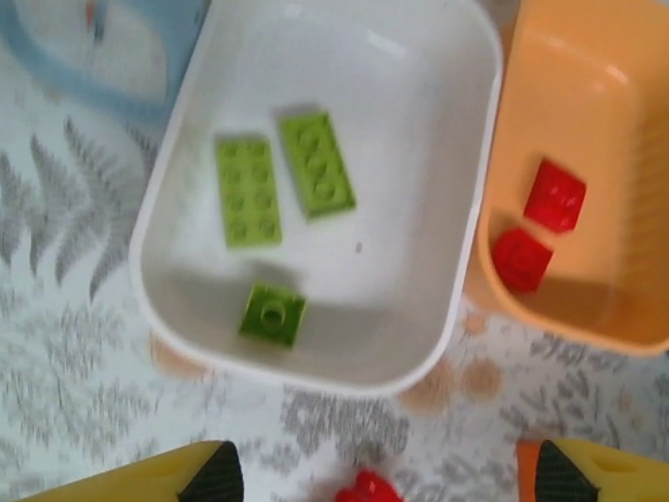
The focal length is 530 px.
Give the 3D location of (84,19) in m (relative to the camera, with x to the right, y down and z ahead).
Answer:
(-0.118, -0.109, 0.262)

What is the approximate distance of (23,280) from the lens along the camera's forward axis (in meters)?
0.290

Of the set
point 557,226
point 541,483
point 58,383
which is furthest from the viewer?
point 557,226

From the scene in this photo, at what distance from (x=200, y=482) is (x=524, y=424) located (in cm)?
31.5

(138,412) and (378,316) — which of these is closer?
(138,412)

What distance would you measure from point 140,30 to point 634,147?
35.3 cm

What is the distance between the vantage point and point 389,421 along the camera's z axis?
32.1 cm

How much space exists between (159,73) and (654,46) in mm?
344

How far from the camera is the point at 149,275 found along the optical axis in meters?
0.253

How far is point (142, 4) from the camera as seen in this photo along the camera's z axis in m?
0.242

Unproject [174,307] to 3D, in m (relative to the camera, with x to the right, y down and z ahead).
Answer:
(-0.085, 0.030, 0.287)

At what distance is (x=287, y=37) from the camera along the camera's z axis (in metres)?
0.343

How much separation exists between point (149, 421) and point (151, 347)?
40mm

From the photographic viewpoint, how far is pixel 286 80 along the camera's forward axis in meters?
0.340

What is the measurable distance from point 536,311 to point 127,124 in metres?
0.286

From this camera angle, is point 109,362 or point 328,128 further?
point 328,128

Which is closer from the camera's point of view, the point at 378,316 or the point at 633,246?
the point at 378,316

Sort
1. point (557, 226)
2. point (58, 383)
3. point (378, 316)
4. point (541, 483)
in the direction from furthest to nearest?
point (557, 226), point (378, 316), point (58, 383), point (541, 483)

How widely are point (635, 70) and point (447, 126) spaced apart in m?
0.174

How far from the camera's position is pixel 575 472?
0.236 ft

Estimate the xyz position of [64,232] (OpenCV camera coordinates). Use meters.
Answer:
(-0.147, -0.010, 0.299)

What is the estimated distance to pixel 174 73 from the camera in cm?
26.5

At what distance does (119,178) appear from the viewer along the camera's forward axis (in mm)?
310
